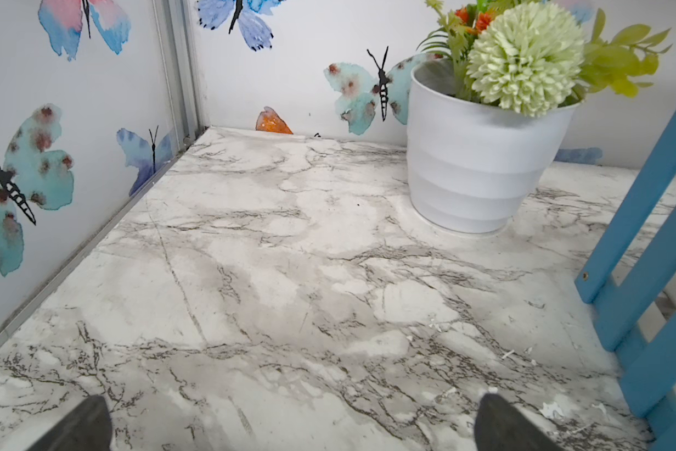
Right or left: which way to slide the gripper toward the white pot at (483, 150)?
Right.
Right or left: which way to slide the gripper toward the pale pompom bloom at (527, 54)?
Right.
how far in front of the tool tip is the pale pompom bloom at (527, 54), along the approach
0.172 meters.
What's the image-vertical offset of the pale pompom bloom at (527, 54) from the gripper's line in the wrist camera?
0.061 meters up.
